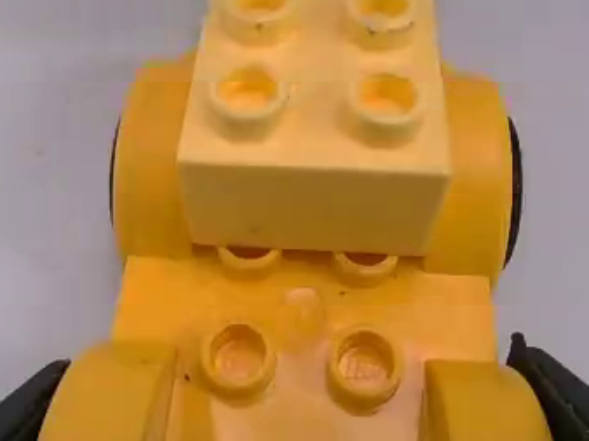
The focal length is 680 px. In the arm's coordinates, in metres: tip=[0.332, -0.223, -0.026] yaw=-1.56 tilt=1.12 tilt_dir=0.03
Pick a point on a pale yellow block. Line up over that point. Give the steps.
Pale yellow block: at (318, 114)
Going straight down, the gripper lands at: (293, 391)
Offset right in the image ≈ 0.004 m
Offset up in the image ≈ 0.023 m
Image right, in the arm's axes = (cos(yaw), sin(yaw)) = (cos(-1.56), sin(-1.56)) = (0.011, -1.000)
Image up, in the arm's axes = (-sin(yaw), cos(yaw)) = (1.000, 0.011)
Move = offset right · image right + offset up · image up = 0.004 · (0.011, -1.000) + 0.023 · (1.000, 0.011) = (0.023, -0.004) m
Goal = tip + move = (0.332, -0.223) + (0.023, -0.004) = (0.355, -0.227) m
Length of the move = √(0.023² + (-0.004)²) = 0.023 m
Already lined up (within 0.02 m)? 0.023 ≥ 0.02, so no
